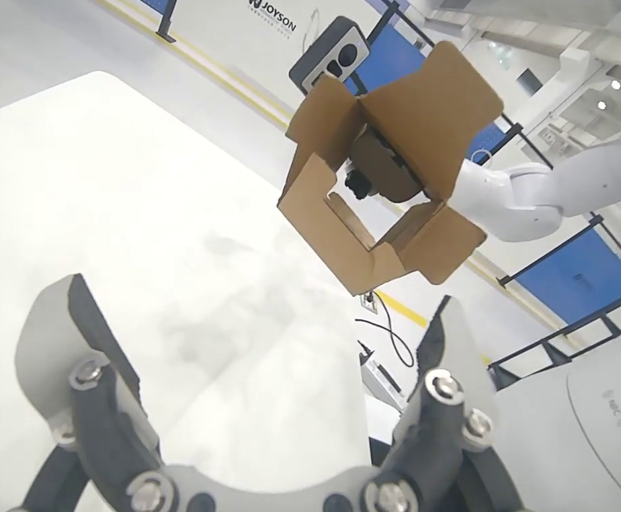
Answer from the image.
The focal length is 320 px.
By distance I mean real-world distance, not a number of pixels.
What distance separates the spot at <176, 300> from the spot at <328, 111>?

1 foot.

Quick one: depth of the spot at <199, 125>?

7 feet.

Say how far the spot at <344, 10> is from the spot at <528, 275>.

11 feet.

So is the spot at <344, 10> further from the camera than 5.1 feet, would you say?

Yes.

Tell me the distance between the camera and the spot at <528, 275>.

13 feet.

Estimate the camera's range to the spot at <247, 72>.

9 feet.

Does the camera see the spot at <176, 300> at a greater distance than the spot at <328, 111>?

Yes.

